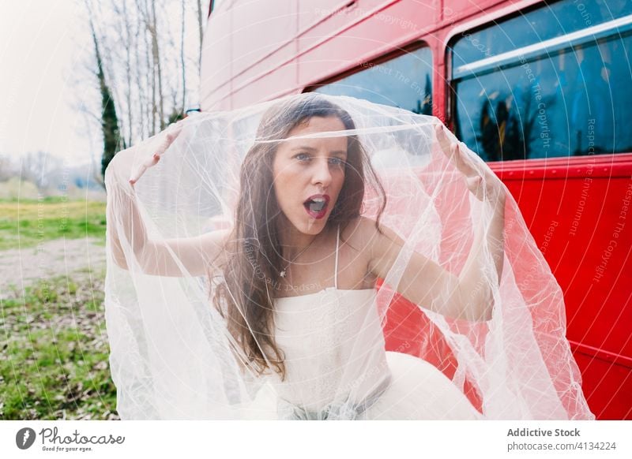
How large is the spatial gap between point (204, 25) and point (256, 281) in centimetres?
97

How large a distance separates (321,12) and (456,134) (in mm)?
637

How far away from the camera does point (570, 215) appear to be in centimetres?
111

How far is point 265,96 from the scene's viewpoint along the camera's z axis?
162cm

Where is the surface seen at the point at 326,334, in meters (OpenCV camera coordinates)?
(0.03, 0.27, 1.07)

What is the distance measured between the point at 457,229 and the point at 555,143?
13.3 inches

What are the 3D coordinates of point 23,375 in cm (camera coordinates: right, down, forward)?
(-160, 80, 226)

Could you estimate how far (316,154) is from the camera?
1011 millimetres

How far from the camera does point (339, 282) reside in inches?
42.9

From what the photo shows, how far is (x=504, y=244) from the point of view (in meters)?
1.09

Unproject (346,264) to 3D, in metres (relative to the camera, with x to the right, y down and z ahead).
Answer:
(0.08, 0.09, 1.09)

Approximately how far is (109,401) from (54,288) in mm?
988

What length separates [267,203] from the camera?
3.66ft

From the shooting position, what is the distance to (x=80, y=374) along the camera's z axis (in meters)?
2.40

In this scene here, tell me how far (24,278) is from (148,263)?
1303 millimetres

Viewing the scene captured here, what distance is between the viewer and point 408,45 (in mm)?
1257

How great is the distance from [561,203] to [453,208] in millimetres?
276

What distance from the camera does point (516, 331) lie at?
1113 millimetres
